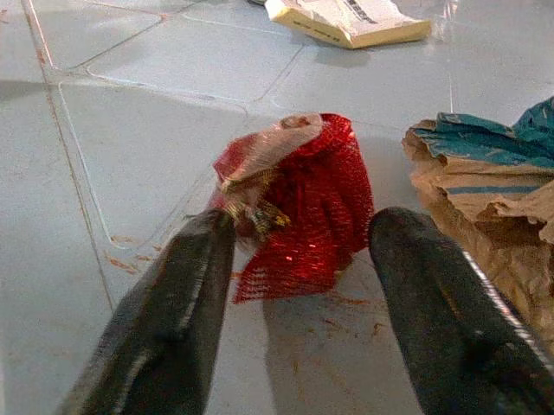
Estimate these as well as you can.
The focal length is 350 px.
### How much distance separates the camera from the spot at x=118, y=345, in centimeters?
6.1

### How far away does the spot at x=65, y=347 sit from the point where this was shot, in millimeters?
92

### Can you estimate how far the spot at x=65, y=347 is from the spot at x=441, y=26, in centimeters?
39.8

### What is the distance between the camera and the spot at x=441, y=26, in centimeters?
34.6

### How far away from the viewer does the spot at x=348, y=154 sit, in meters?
0.118

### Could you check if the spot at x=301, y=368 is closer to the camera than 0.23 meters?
yes

